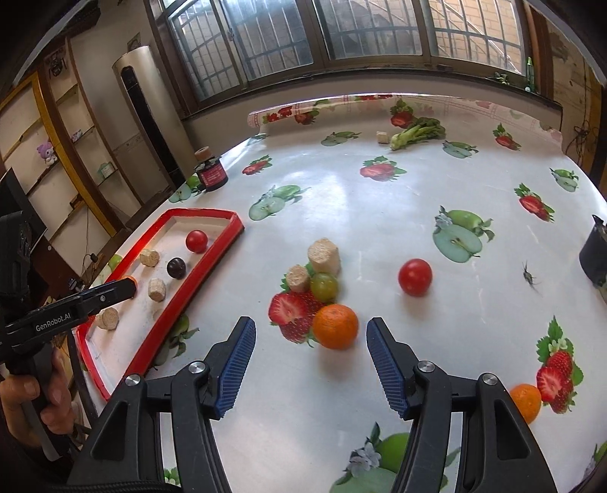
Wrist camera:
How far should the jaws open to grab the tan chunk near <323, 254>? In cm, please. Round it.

Approx. 3 cm

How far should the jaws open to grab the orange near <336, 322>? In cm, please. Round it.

Approx. 3 cm

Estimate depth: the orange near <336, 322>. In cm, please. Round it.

Approx. 17 cm

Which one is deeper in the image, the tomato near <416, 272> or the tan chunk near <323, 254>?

The tan chunk

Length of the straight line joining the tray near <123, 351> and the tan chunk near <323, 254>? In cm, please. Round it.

Approx. 29 cm

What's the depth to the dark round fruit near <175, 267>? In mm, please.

Approx. 271 mm

